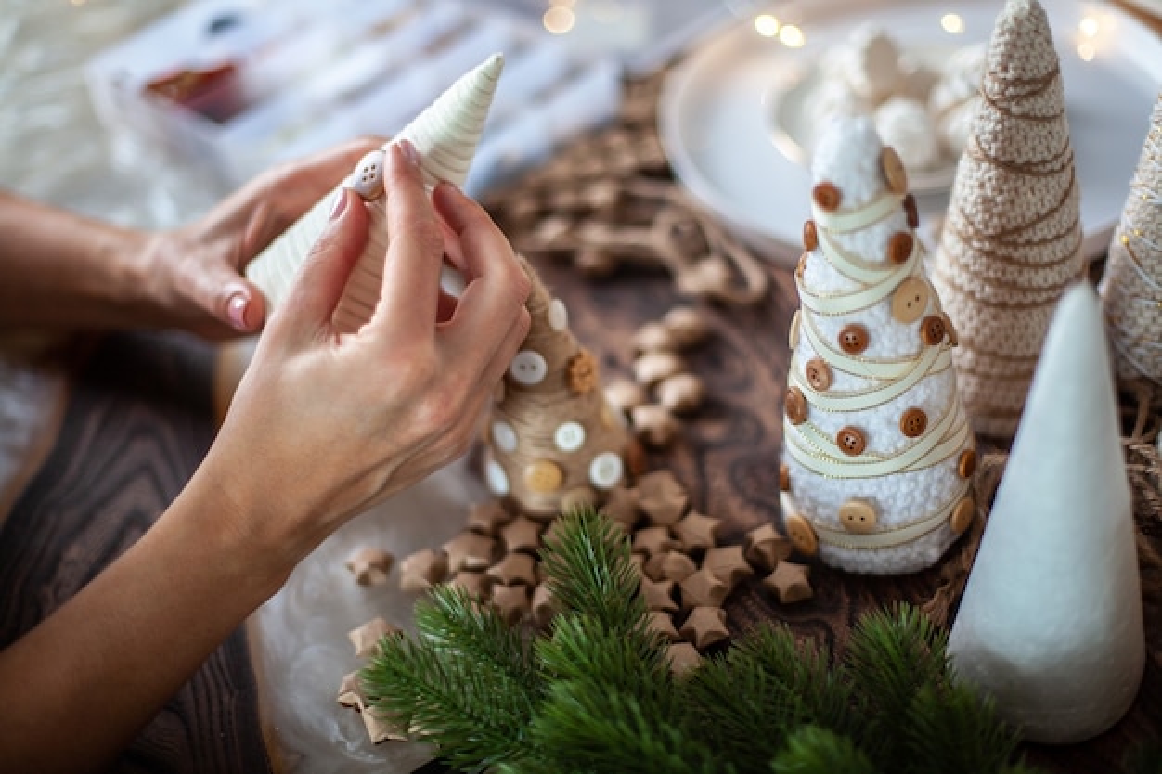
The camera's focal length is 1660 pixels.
> Estimate the physical length of the craft cone with buttons at column 871, row 374 from the picture. (in metres)
~0.152 meters
> The white yarn-wrapped cone at column 1060, row 552 length? (in metres)
~0.138 meters
> The craft cone with buttons at column 871, row 374 — depth? (in metres)
~0.552 meters
